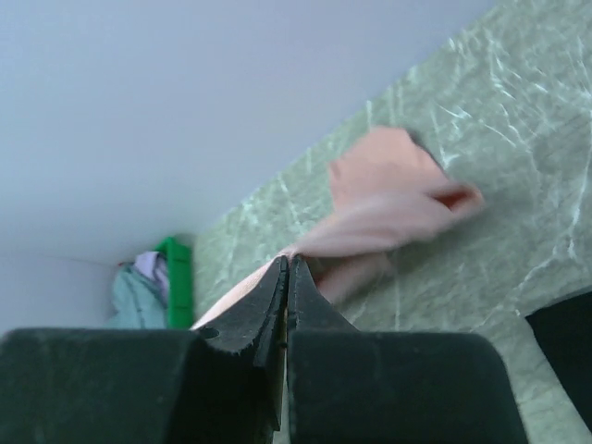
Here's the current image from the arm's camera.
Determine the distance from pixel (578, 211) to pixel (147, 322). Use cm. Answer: 84.3
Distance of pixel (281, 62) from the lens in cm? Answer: 56.2
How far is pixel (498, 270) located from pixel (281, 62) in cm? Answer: 42.8
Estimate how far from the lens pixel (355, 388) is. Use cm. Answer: 3.1
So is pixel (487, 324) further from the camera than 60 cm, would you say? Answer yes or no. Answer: no
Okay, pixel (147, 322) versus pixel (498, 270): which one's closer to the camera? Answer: pixel (498, 270)
